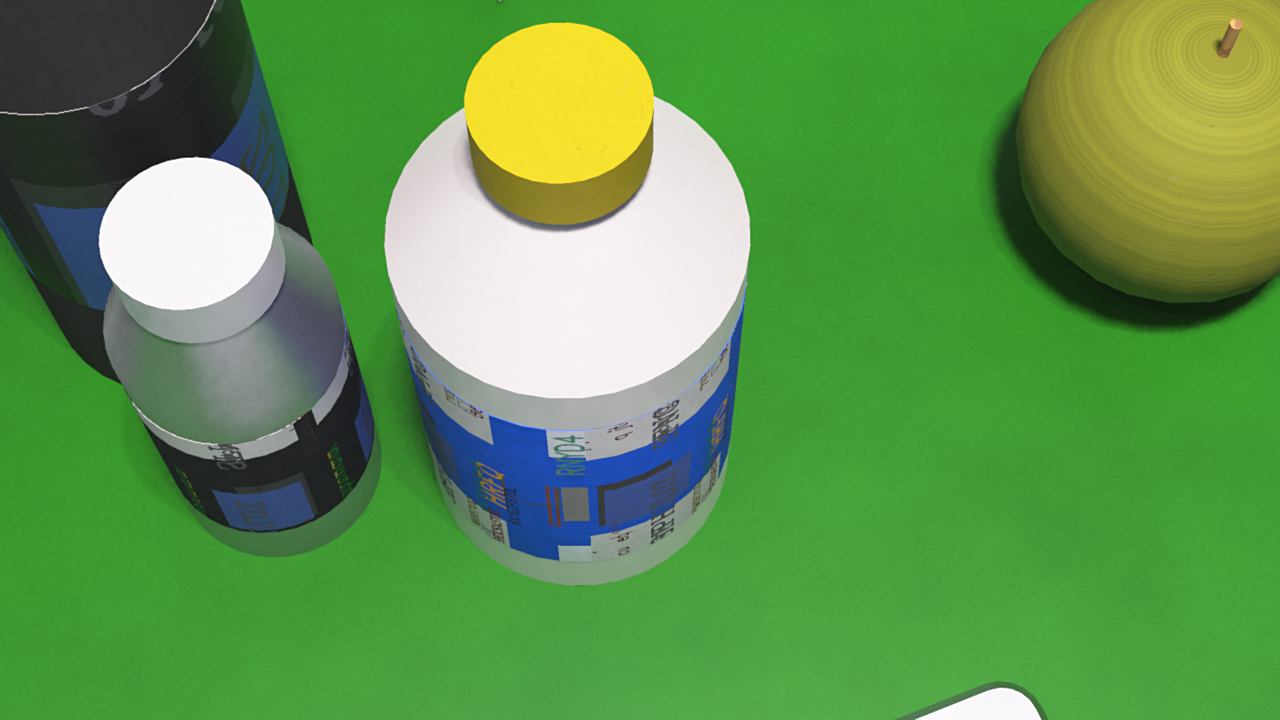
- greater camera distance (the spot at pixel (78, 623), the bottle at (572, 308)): spot at pixel (78, 623)
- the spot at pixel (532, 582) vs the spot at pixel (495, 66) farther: spot at pixel (532, 582)
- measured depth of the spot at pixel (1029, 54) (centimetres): 49.0
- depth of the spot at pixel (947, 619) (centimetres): 42.8
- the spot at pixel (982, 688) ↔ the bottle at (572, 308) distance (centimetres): 13.3
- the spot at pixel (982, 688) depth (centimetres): 41.1
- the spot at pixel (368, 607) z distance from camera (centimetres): 42.9
